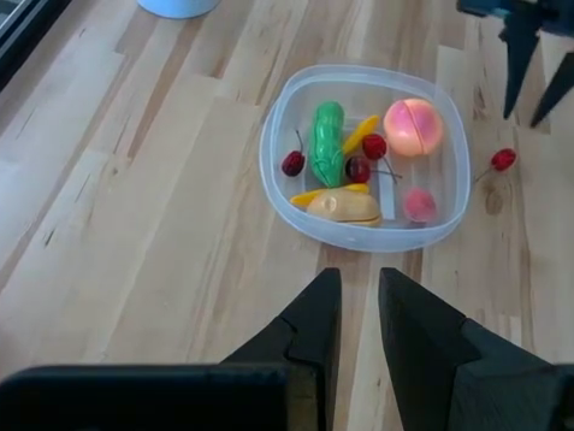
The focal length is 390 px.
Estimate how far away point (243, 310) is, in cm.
29.5
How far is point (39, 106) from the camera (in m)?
0.349
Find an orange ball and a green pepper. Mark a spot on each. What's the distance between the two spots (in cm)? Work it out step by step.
Orange ball: pixel (413, 122), depth ≈ 33.8 cm
Green pepper: pixel (326, 158), depth ≈ 32.8 cm
Gap across the image ≈ 8.2 cm
Depth gap = 33.8 - 32.8 = 1.0 cm
Distance = √(gap across the image² + depth gap²) = √(8.2² + 1.0²) = 8.3 cm
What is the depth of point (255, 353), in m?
0.061
